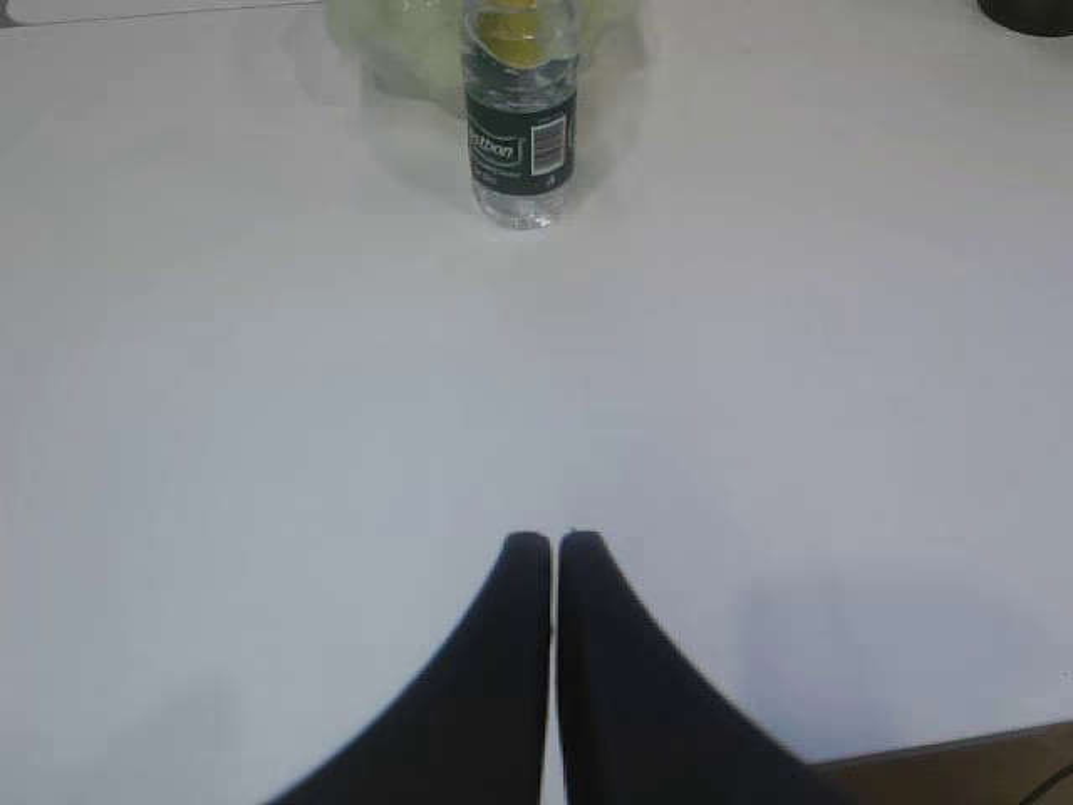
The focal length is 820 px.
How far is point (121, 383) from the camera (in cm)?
41.3
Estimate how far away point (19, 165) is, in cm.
51.5
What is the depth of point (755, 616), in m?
0.341
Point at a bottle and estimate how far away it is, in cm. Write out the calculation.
Pixel: (520, 42)
Opposite edges: (468, 114), (574, 114)
Size in pixels = 574 - 468 = 106 px
Physical size ≈ 5.4 cm
Distance from the camera = focal length × physical size / size in pixels = 820 × 5.4 / 106 = 41.8 cm
